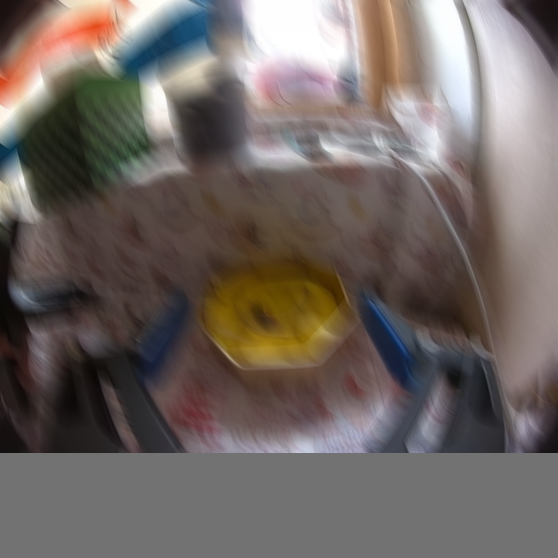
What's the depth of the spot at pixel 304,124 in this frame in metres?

approximately 0.26 meters

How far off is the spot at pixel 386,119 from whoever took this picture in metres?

approximately 0.26 meters

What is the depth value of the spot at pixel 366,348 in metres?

approximately 0.16 meters

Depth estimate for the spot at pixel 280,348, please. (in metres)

approximately 0.14 meters

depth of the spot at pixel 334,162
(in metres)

approximately 0.17 meters

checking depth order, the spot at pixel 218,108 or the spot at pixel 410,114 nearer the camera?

the spot at pixel 218,108

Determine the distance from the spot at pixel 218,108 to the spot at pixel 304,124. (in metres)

approximately 0.13 meters

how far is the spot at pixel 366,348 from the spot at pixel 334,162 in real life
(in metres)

approximately 0.17 meters

